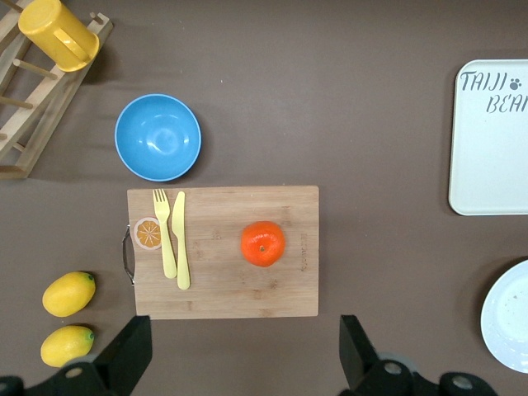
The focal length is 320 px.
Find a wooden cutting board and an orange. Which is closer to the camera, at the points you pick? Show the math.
Wooden cutting board: pixel (229, 288), depth ≈ 57.0 cm
Orange: pixel (262, 242), depth ≈ 49.9 cm
Comparison: 49.9 < 57.0
Closer to the camera: orange
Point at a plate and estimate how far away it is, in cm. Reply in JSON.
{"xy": [505, 309], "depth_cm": 58.5}
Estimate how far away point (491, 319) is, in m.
0.579
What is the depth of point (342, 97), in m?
0.546
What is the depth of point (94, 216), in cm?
56.4
